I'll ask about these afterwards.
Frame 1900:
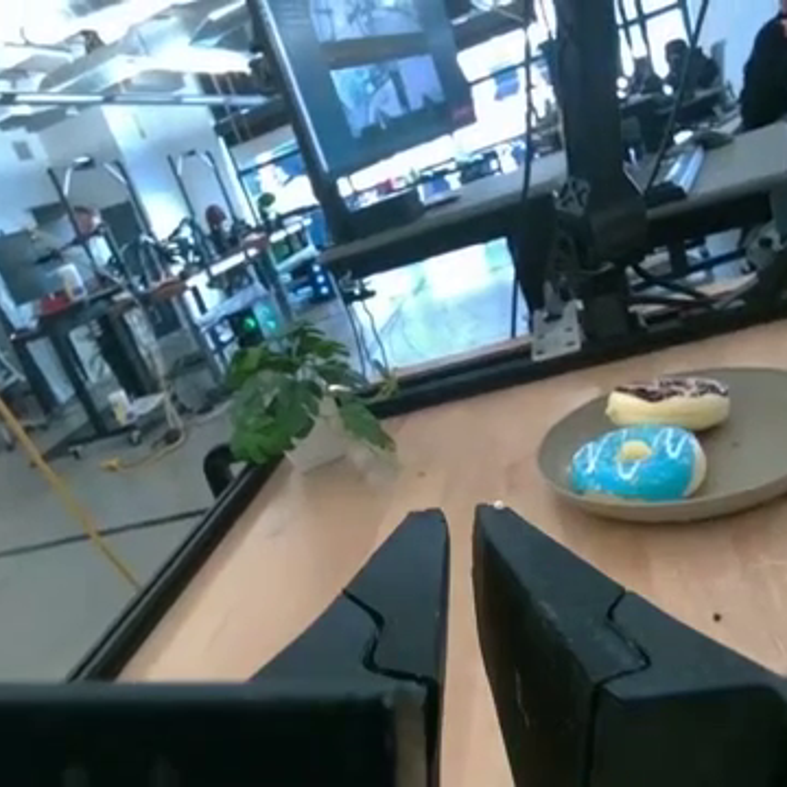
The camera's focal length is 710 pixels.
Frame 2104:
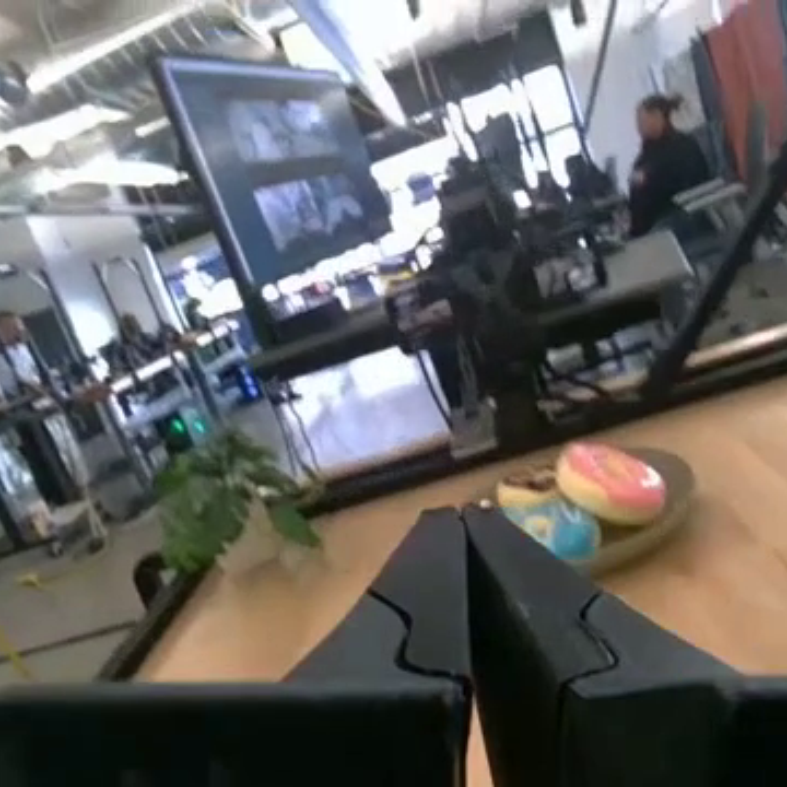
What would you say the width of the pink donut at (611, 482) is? approx. 0.084 m
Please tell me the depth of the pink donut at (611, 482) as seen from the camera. approx. 0.512 m
